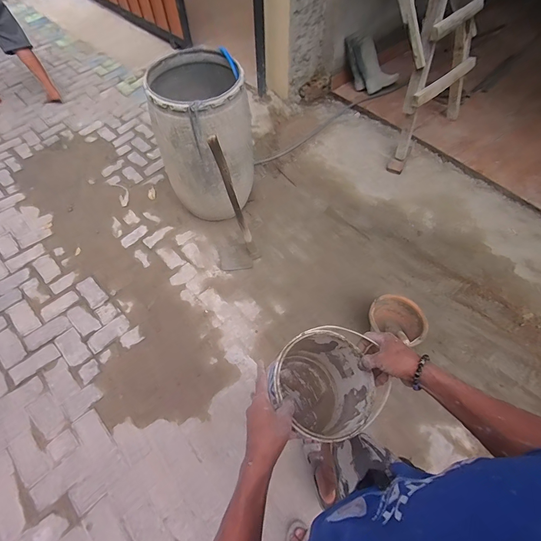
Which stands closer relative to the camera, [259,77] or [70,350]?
[70,350]

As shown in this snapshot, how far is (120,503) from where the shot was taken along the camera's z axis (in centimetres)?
112.8

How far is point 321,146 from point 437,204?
2.483ft

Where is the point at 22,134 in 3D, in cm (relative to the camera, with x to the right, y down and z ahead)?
(-168.5, -92.1, 218.5)

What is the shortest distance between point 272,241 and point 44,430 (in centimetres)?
128.7

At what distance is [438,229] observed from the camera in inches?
65.36

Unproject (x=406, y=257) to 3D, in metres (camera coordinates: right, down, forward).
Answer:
(0.701, -0.068, 1.662)

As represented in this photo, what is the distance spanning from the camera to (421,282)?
5.238ft

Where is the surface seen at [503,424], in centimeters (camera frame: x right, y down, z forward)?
(30.9, 20.5, 42.7)

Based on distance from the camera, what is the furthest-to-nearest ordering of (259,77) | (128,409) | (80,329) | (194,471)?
(259,77) > (80,329) > (128,409) > (194,471)

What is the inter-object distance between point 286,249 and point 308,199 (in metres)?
0.370

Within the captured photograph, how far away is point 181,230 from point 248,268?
1.457ft

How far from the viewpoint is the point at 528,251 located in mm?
1480

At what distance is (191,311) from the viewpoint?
154.5 cm

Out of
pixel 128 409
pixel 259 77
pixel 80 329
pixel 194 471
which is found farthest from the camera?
pixel 259 77

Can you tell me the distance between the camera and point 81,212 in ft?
6.130

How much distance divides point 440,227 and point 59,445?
1.948 metres

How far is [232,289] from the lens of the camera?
162.2 cm

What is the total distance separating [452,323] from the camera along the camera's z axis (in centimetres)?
148.6

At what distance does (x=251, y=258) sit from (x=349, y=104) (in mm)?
1251

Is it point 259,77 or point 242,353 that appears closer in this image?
point 242,353

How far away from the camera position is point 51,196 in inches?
75.56

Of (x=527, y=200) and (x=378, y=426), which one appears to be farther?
(x=527, y=200)
